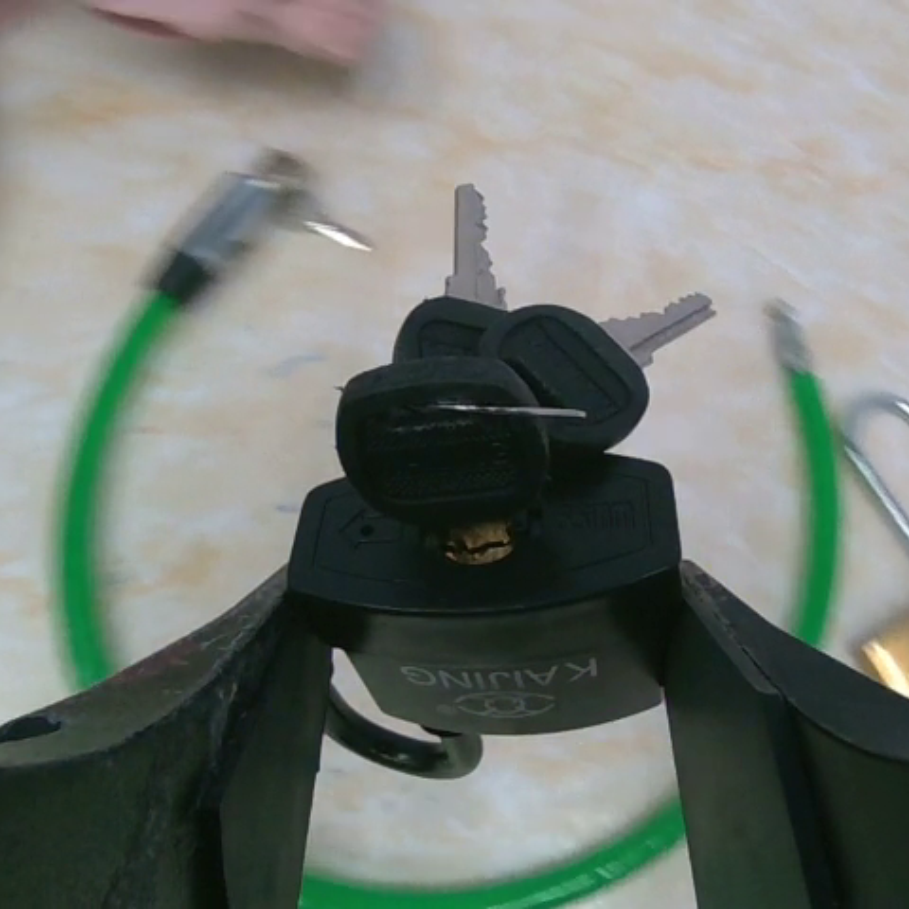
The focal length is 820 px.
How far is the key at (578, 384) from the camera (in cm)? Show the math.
Physical span: about 2.5 cm
Edge pixels: (521, 309), (621, 440)
Apparent span = sqrt((621 - 521)^2 + (440 - 309)^2) = 165 px
Distance from the camera = focal length * physical span / apparent span = 820 * 2.5 / 165 = 12.4 cm
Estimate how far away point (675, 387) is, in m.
0.342
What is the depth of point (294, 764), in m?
0.106
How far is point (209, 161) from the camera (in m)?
0.345
